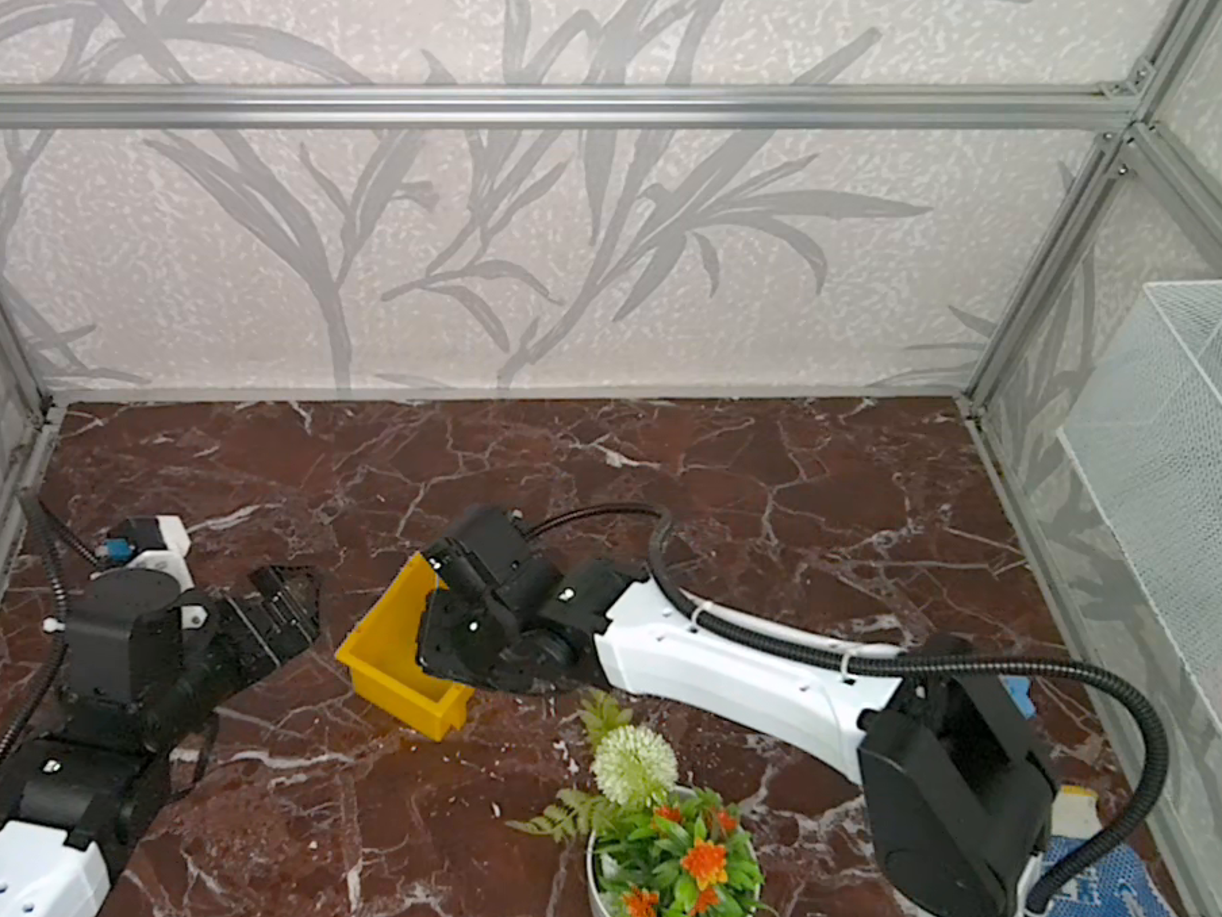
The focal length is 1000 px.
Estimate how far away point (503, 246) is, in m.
1.117
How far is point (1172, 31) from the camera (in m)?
0.904
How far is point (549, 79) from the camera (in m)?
0.973
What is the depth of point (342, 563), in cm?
108.9
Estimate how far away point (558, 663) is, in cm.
64.3
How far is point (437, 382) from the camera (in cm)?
126.6
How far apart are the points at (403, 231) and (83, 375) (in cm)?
46.6
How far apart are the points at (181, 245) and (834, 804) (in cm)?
88.2
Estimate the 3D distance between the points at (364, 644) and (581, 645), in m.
0.347
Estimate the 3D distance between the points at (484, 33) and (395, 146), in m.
0.147
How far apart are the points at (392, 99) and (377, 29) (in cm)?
7.0
